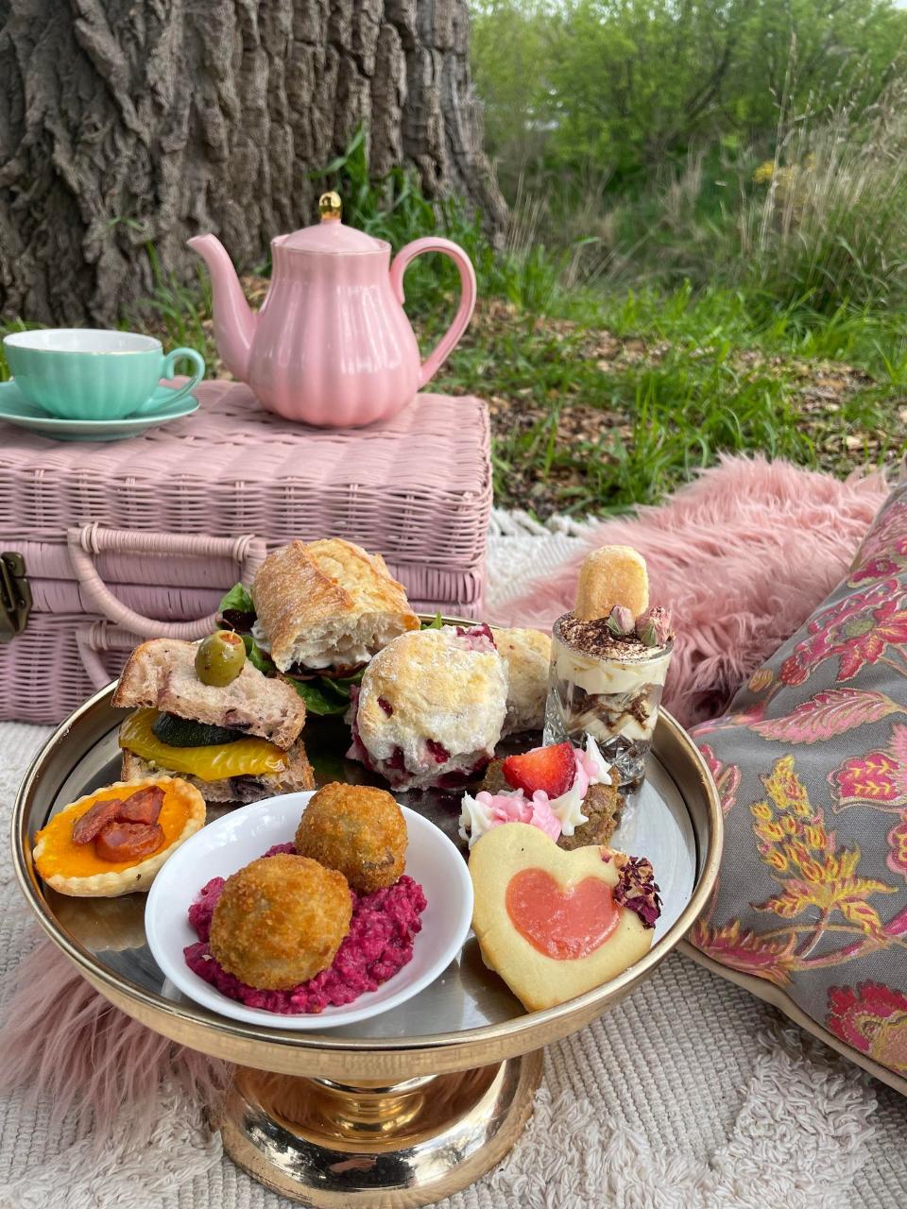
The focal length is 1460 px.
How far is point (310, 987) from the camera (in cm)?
58.1
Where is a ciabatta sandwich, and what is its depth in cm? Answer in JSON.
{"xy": [210, 725], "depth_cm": 68.7}
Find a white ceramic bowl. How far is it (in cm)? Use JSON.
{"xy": [281, 829], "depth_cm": 65.9}
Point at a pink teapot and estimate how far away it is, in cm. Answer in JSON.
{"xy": [332, 322], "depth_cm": 97.8}
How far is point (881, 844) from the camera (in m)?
0.711
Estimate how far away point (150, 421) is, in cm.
95.5
